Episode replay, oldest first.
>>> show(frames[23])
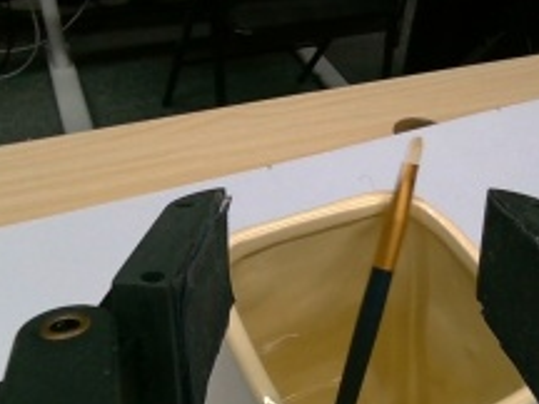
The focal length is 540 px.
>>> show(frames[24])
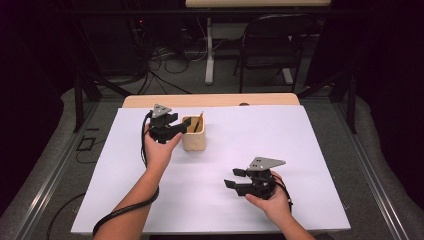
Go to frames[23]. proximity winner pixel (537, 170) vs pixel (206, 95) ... Pixel (537, 170)
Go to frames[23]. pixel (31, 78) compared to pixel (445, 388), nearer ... Pixel (445, 388)
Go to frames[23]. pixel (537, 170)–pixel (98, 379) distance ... 37.5 cm
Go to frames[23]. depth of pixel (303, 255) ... 17.8 cm
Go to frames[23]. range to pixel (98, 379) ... 6.3 cm
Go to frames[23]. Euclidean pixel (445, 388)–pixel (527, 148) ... 26.2 cm
